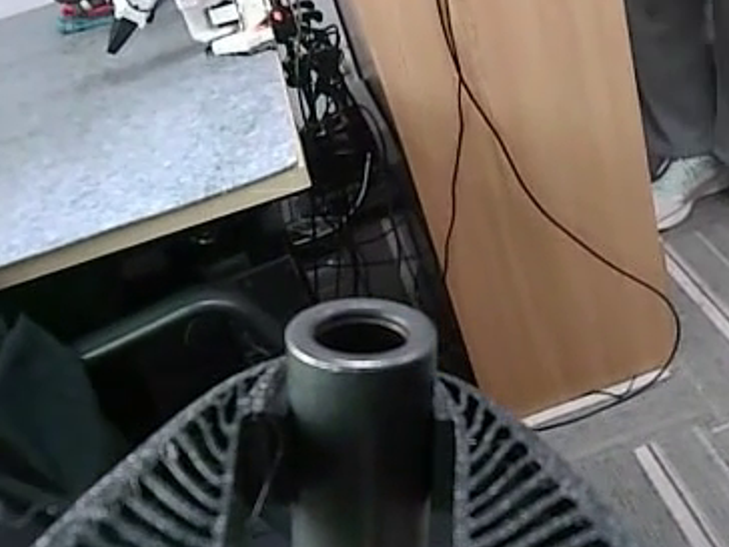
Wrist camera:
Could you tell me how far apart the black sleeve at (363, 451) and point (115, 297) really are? approx 67.1 centimetres
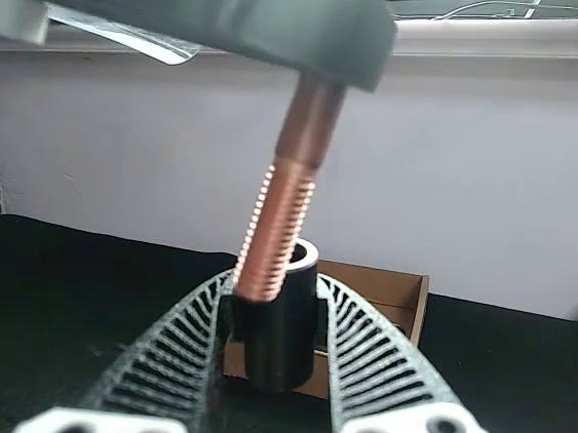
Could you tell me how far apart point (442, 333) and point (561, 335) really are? approx 11.2 centimetres
